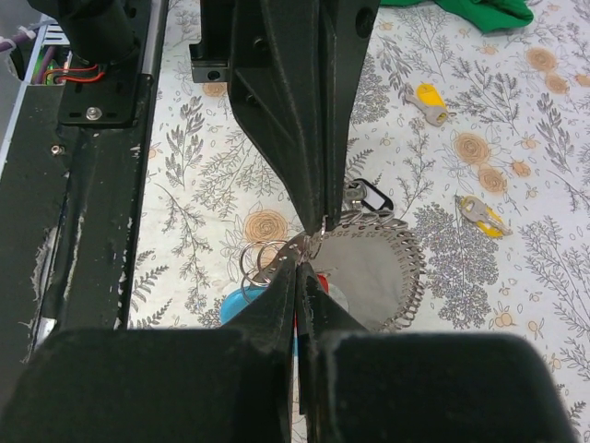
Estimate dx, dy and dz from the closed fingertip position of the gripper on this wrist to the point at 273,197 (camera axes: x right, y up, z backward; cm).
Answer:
(-2.3, 4.6, -19.4)

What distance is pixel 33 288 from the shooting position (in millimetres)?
291

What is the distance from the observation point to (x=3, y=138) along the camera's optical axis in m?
0.344

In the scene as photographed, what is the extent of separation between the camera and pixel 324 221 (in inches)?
6.14

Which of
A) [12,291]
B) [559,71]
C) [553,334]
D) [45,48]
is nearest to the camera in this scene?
[12,291]

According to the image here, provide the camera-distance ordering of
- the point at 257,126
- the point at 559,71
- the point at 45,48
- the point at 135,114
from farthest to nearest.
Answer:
the point at 559,71 → the point at 45,48 → the point at 135,114 → the point at 257,126

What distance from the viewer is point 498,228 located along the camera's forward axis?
34.7cm

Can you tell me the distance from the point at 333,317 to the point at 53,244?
0.310 m

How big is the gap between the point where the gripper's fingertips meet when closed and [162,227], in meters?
0.212

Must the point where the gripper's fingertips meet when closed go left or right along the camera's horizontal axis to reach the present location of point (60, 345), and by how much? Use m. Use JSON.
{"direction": "left", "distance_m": 0.022}

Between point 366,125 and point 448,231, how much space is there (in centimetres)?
13.9

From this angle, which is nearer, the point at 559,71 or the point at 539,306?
the point at 539,306

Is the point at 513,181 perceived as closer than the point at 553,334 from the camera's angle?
No

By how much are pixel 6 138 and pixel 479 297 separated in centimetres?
46.6

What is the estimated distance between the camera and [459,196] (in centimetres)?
35.9

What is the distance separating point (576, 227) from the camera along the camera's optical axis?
1.167 ft

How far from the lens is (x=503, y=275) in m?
0.330

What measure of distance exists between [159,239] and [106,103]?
156 millimetres

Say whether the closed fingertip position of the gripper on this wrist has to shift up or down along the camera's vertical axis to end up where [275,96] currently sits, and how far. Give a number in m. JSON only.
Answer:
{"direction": "up", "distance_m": 0.073}

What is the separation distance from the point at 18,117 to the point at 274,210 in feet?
0.885

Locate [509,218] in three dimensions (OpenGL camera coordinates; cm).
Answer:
(20.8, 0.7, -35.4)

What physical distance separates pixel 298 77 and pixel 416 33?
0.394 meters

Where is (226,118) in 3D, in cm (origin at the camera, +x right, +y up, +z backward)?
(-7.4, 11.1, -37.3)

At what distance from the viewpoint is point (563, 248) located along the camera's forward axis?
0.346 metres

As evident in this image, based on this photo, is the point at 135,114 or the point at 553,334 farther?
the point at 135,114

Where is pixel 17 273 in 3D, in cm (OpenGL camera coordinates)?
(-23.2, -4.0, -29.4)

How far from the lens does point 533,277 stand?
1.089 ft
